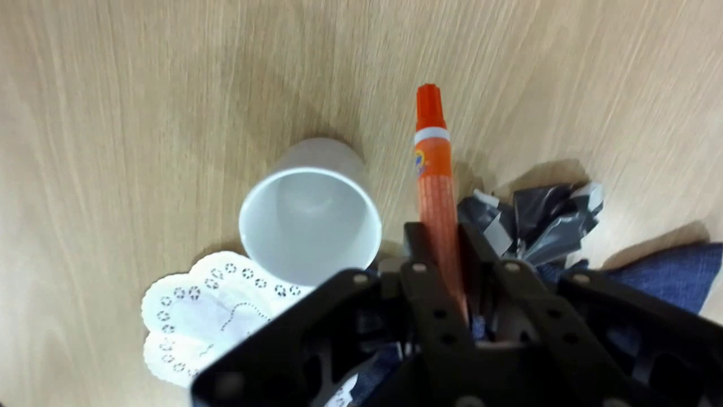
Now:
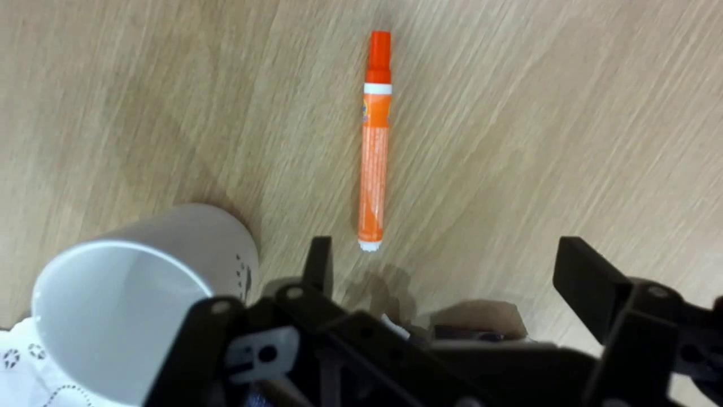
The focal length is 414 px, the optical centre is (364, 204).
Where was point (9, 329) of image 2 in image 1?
[188, 272]
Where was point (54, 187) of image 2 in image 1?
[197, 154]
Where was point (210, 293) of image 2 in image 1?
[365, 189]
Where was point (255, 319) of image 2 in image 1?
on the gripper
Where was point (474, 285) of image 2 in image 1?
[541, 151]
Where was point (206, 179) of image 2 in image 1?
[312, 116]
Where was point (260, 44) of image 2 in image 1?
out of view
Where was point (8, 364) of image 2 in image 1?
[193, 297]
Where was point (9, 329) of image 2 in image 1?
[188, 271]
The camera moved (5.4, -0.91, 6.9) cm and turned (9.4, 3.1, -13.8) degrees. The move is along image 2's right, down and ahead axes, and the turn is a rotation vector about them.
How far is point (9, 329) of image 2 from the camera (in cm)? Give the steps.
In image 1: (188, 272)
Lens distortion: small
Without the rotation = (188, 272) rotated by (-9.4, -3.1, 13.8) degrees = (134, 296)
Parallax in x = 134 - 9 = 125 px
Pixels from centre = 134 - 364 = -230 px
Depth = (focal length * move right - pixels from centre * move ahead) / parallax = (414 * 5.4 - (-230) * 6.9) / 125 = (2235.6 - (-1587)) / 125 = 3822.6 / 125 = 30.6 cm
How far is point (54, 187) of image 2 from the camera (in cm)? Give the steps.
In image 1: (197, 154)
Lens distortion: small
Without the rotation = (197, 154) rotated by (-9.4, -3.1, 13.8) degrees = (182, 180)
Parallax in x = 182 - 54 = 128 px
Pixels from centre = 182 - 364 = -182 px
Depth = (focal length * move right - pixels from centre * move ahead) / parallax = (414 * 5.4 - (-182) * 6.9) / 128 = (2235.6 - (-1255.8)) / 128 = 3491.4 / 128 = 27.3 cm
